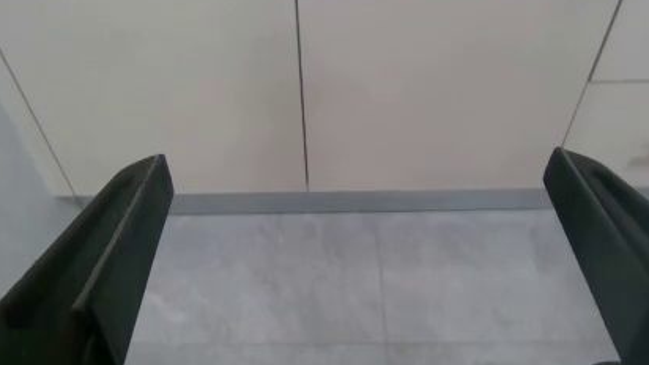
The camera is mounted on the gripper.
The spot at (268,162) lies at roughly 835 mm from the camera.
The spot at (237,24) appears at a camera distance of 660 mm.
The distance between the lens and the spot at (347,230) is 962 mm.
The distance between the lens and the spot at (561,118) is 779 mm.
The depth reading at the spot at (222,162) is 832 mm.
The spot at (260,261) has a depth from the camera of 914 mm.
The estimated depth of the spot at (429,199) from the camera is 967 mm.
